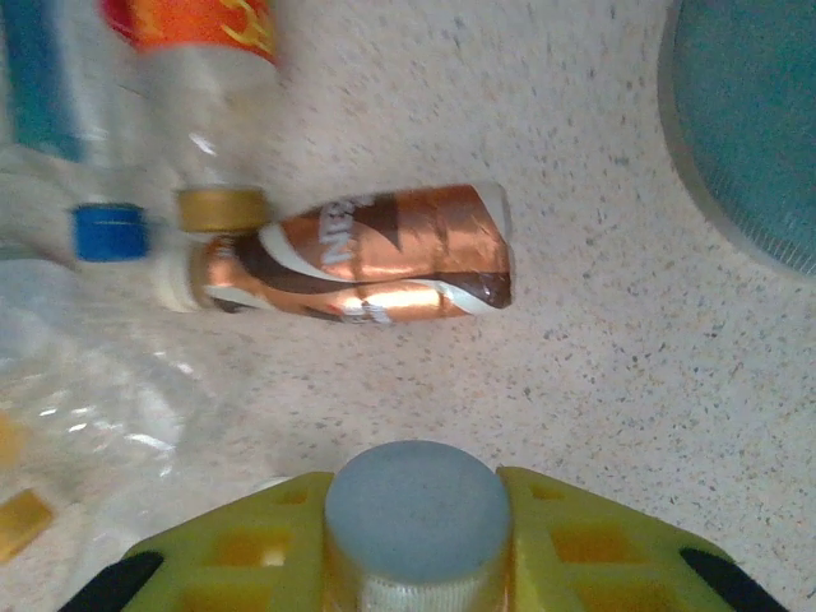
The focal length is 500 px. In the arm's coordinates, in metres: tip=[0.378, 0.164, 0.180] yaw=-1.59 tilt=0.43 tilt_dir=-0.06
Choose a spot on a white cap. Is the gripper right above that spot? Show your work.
White cap: at (171, 274)
Where the gripper would land: (417, 496)
Gap right in the picture ≈ -0.109 m
Gap up in the picture ≈ 0.049 m
Picture right, in the arm's axes = (cos(yaw), sin(yaw)) = (cos(-1.59), sin(-1.59)) = (-0.019, -1.000)
Picture up, in the arm's axes = (-sin(yaw), cos(yaw)) = (1.000, -0.019)
Move = gap right × picture right + gap up × picture up = -0.109 × (-0.019, -1.000) + 0.049 × (1.000, -0.019) = (0.051, 0.108) m
New position = tip + move = (0.378, 0.164) + (0.051, 0.108) = (0.429, 0.272) m
Length of the move = √(0.051² + 0.108²) = 0.119 m
Lined up (within 0.02 m)? 0.119 ≥ 0.02, so no
